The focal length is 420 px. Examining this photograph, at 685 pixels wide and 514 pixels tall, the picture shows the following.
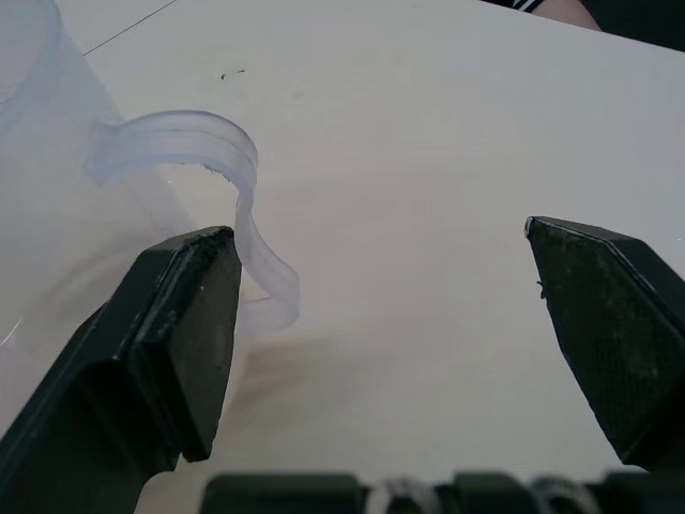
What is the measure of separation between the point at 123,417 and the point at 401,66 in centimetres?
22.4

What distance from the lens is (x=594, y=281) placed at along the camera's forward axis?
72mm

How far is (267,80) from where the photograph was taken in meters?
0.24

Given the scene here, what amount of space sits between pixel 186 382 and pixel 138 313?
1.2 centimetres

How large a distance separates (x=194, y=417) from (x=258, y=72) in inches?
8.85

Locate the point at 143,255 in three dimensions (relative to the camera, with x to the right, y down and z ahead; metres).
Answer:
(-0.034, 0.000, 0.070)

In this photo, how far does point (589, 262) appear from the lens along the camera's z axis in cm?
7.4

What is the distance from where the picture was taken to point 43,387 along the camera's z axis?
0.05 meters

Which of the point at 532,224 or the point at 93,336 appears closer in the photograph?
the point at 93,336

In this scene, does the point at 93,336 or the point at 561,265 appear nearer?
the point at 93,336

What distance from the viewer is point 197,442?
6.6 centimetres

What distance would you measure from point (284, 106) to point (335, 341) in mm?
139

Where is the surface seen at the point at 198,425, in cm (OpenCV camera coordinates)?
(-2.3, 2.7, 6.5)

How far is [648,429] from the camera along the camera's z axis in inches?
2.40

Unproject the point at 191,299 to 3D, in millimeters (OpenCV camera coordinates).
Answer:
(-23, 7, 64)

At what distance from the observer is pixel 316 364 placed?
0.461ft

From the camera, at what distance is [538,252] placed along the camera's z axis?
3.69 inches

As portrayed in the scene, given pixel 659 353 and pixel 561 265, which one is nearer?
pixel 659 353

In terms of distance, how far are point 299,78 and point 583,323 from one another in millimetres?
208

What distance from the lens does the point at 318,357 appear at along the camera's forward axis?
0.465ft
